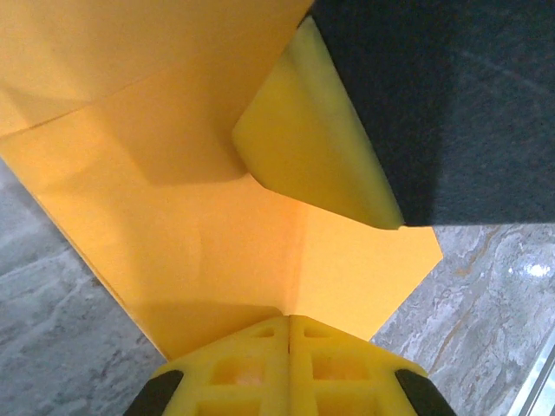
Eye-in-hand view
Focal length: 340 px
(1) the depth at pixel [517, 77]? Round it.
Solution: That's 0.04 m.
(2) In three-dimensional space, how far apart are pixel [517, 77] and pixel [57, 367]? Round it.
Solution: roughly 0.09 m
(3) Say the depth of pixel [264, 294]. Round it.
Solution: 0.09 m, roughly.
